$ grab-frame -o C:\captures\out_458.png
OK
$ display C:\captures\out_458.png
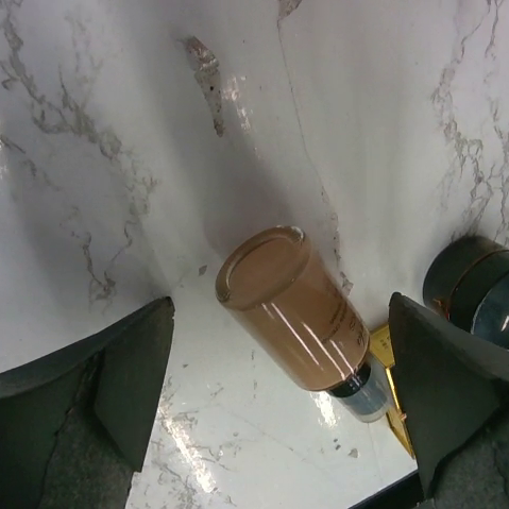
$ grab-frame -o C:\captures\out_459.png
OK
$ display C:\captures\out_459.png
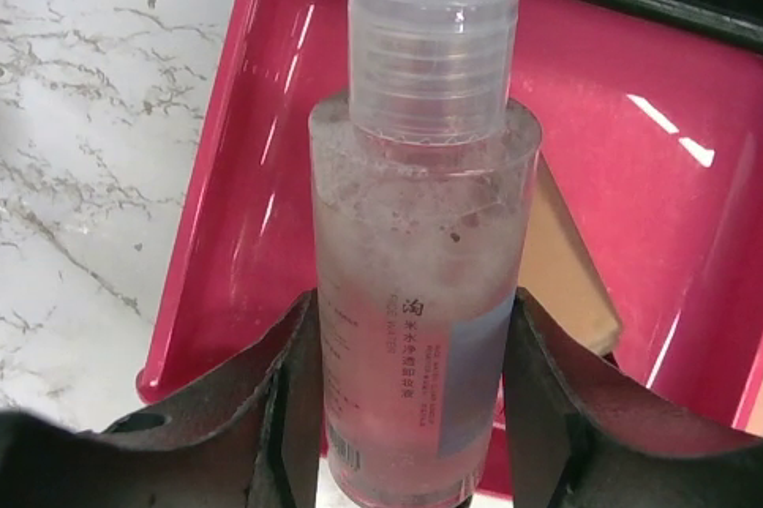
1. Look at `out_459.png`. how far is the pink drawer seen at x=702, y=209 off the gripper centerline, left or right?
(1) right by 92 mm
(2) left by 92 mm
(1)
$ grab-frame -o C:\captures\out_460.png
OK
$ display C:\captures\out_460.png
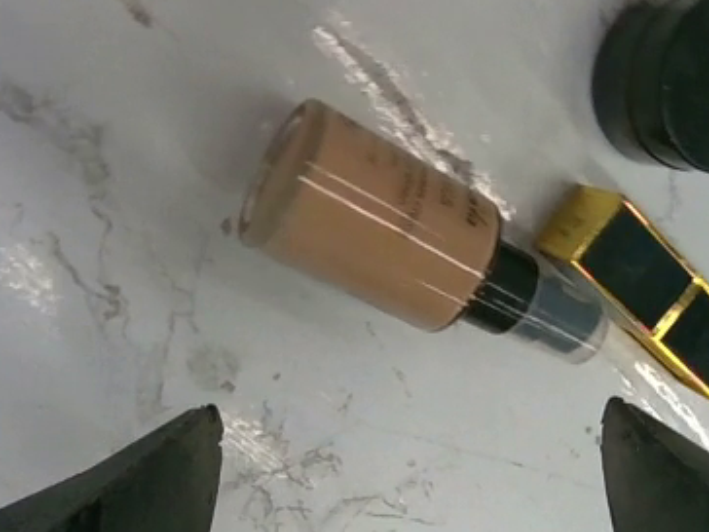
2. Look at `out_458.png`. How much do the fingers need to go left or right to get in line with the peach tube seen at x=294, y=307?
Right by 5 mm
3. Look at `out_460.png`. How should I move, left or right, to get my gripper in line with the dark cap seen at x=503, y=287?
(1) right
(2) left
(1)
